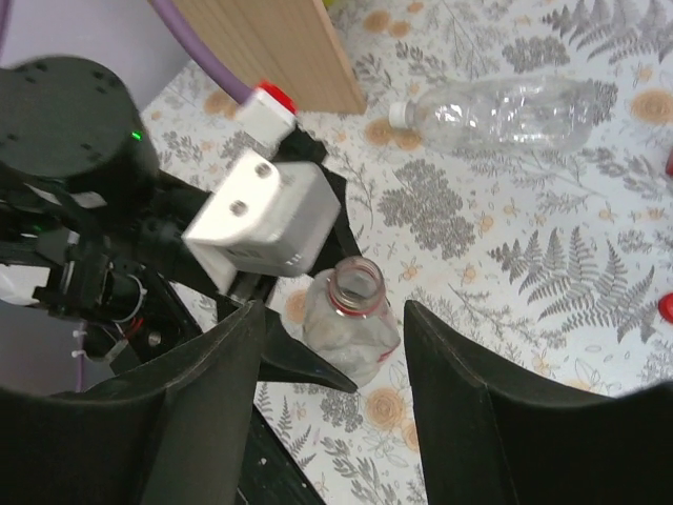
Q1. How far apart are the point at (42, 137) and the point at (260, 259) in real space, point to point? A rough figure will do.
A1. roughly 10 centimeters

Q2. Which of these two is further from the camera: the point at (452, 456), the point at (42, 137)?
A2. the point at (42, 137)

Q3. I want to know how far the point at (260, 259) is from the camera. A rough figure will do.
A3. roughly 16 centimeters

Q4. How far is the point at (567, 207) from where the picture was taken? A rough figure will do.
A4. roughly 41 centimeters

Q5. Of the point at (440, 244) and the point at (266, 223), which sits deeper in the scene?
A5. the point at (440, 244)

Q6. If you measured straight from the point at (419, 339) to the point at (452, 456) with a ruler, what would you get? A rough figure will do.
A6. roughly 4 centimeters

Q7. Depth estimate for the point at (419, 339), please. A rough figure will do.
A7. roughly 12 centimeters

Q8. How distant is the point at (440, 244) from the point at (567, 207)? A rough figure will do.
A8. roughly 13 centimeters

